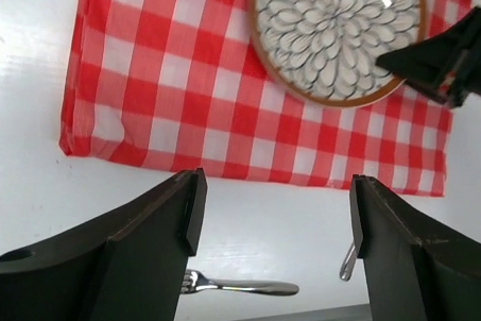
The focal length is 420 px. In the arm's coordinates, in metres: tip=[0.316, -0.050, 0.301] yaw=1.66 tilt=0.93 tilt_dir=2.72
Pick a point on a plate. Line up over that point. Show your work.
Plate: pixel (338, 12)
Going straight down, the gripper lands at: (122, 127)
Offset right in the picture: about 0.252 m
Offset up in the picture: about 0.129 m
Picture right, in the arm's axes = (cos(yaw), sin(yaw)) = (cos(1.66), sin(1.66)) = (-0.089, 0.996)
Picture up, in the arm's axes = (-sin(yaw), cos(yaw)) = (-0.996, -0.089)
Move = offset right * picture right + offset up * picture up = 0.252 * (-0.089, 0.996) + 0.129 * (-0.996, -0.089) = (-0.151, 0.240) m
Target = tip + move = (0.316, -0.050) + (-0.151, 0.240) = (0.165, 0.190) m
Length of the move = sqrt((-0.151)^2 + 0.240^2) = 0.284 m
Lined up before the move (within 0.02 m)? 0.284 >= 0.02, so no
